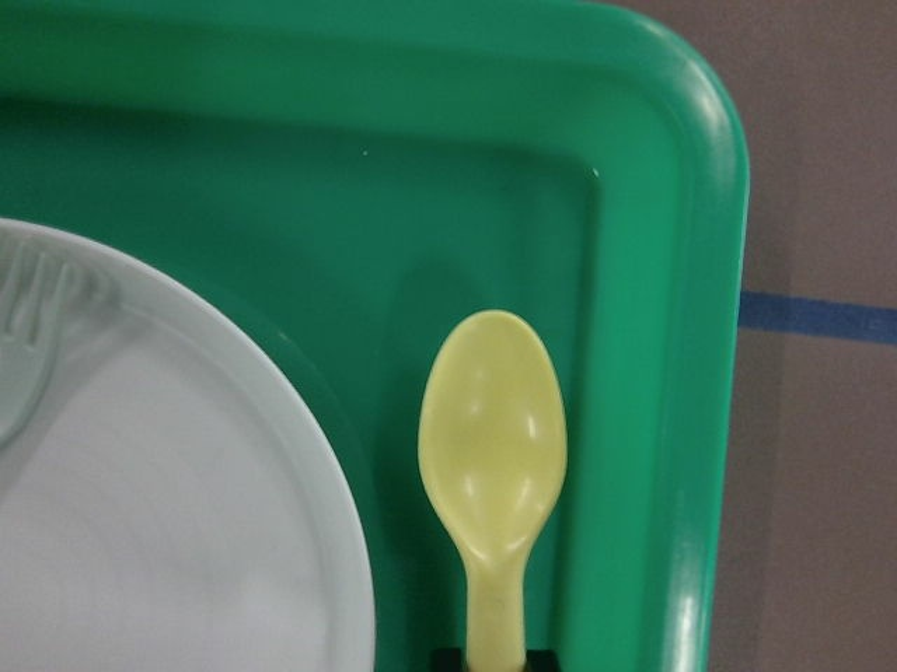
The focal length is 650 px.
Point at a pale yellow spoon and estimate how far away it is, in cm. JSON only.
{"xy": [494, 433], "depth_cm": 15.0}
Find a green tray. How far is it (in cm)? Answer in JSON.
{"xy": [359, 174], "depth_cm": 16.6}
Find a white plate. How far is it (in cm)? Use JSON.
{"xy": [182, 531], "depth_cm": 15.9}
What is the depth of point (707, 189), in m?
0.139
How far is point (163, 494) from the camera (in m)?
0.158
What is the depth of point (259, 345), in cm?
16.6
